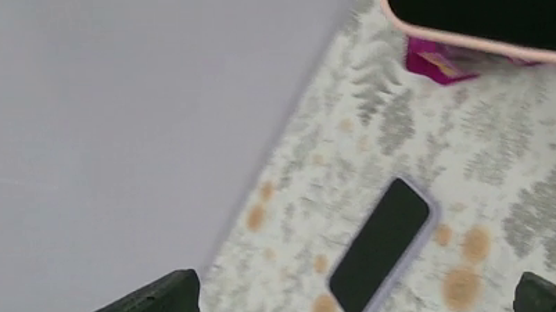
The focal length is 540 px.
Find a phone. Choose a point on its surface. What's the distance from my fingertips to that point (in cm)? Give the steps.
Where the fingertips would meet: pixel (352, 283), depth: about 14.9 cm
Phone: pixel (400, 225), depth: about 53.2 cm
Ahead = object depth - fingertip depth = 53.2 - 14.9 = 38.3 cm
Right of the fingertips: about 4.1 cm
Down from the fingertips: about -0.7 cm
Straight-line distance = sqrt(ahead^2 + right^2 + down^2) = sqrt(38.3^2 + 4.1^2 + (-0.7)^2) = 38.5 cm
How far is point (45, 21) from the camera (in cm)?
53.0
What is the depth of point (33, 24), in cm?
52.7
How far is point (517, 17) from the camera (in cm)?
16.5
